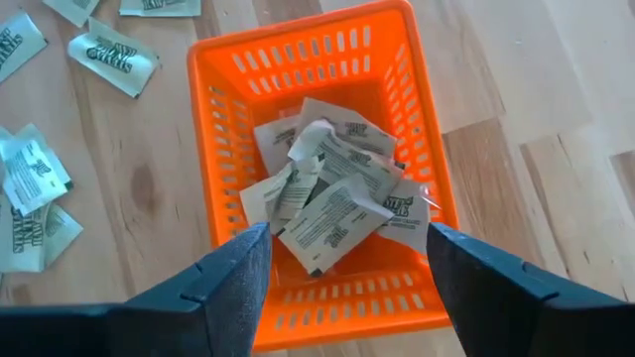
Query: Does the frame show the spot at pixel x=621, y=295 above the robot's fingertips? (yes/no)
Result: no
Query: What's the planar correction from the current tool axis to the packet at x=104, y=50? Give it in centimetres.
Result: 16.4 to the left and 6.2 up
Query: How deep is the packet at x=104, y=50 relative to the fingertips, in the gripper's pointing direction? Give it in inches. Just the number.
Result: 5.8
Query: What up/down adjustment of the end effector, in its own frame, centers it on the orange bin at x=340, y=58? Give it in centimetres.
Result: 5.6 up
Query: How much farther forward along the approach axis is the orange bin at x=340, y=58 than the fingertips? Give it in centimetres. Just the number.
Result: 10.1
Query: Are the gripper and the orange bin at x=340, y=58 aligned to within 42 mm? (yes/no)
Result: no
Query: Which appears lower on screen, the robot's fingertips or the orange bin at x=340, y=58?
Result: the robot's fingertips
